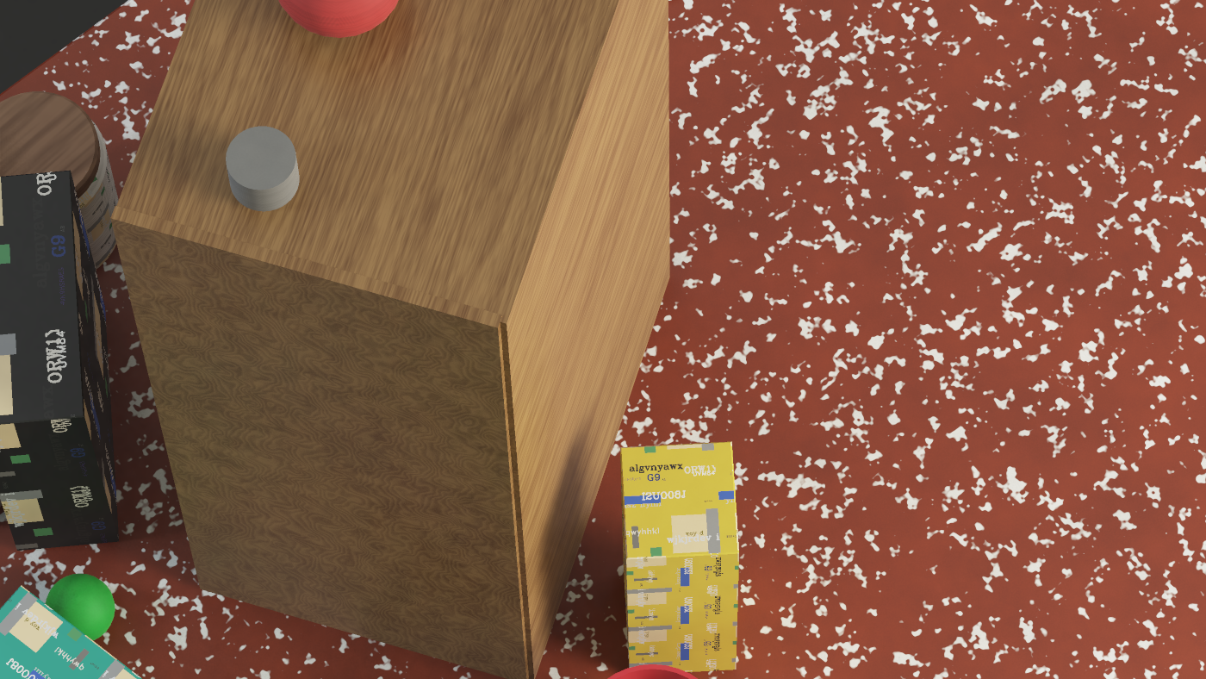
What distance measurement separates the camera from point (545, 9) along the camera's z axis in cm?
281.2

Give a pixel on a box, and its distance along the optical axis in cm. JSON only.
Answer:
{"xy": [680, 555], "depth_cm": 306.9}

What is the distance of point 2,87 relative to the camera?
4202 millimetres

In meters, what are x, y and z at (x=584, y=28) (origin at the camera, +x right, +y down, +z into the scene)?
(-0.010, -0.165, 2.807)

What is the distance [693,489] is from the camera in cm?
308.5

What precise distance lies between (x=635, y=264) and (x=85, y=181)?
0.352 meters

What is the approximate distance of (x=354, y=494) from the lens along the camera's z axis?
303.8cm

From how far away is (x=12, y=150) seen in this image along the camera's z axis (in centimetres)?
326.9

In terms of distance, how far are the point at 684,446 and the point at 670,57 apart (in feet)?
1.335

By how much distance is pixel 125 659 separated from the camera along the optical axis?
3.265 meters

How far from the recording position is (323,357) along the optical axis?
2855 mm

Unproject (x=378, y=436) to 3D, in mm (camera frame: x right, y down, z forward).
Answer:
(-125, 54, 2940)

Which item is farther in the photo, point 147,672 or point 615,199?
point 147,672

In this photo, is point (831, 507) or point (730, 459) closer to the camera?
point (730, 459)

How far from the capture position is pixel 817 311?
10.988 feet

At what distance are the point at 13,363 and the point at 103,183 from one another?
20.6cm

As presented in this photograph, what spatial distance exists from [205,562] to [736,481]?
1.106 feet
